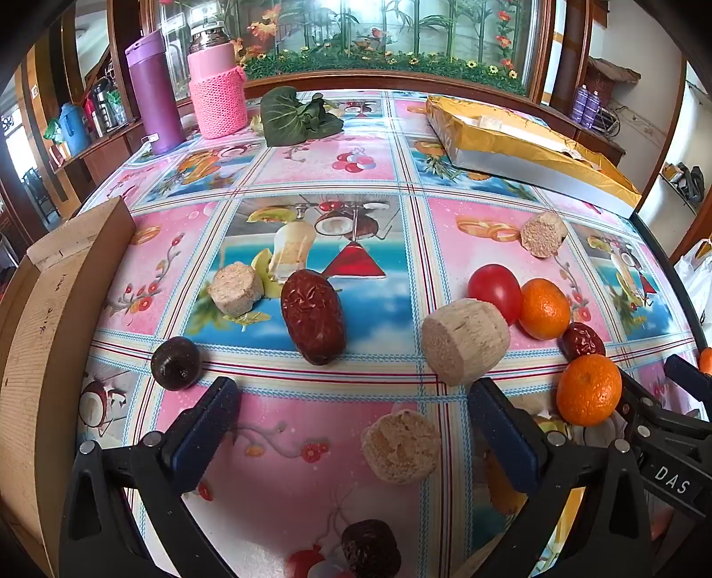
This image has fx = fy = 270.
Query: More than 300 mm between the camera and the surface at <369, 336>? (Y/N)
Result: N
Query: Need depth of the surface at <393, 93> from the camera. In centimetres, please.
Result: Around 37.9 cm
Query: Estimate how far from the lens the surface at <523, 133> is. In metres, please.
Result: Around 0.313 m
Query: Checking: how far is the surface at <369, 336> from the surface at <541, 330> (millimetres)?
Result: Around 89 mm
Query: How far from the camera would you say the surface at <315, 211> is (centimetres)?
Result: Around 18.7 cm
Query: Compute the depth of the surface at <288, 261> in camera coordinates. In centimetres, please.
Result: Around 16.0 cm
